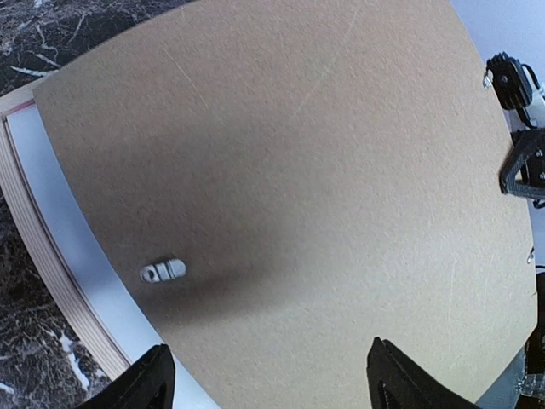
1. Would a move to the left bring the gripper in line with the cardboard board at <307, 149>? Answer yes or no.
No
2. Is the gripper going to be short of the cardboard board at <307, 149> even after moving 1 inch in the direction it points? Answer yes or no.
Yes
3. For the hand to aim right at the cardboard board at <307, 149>, up or down according to its camera?
Up
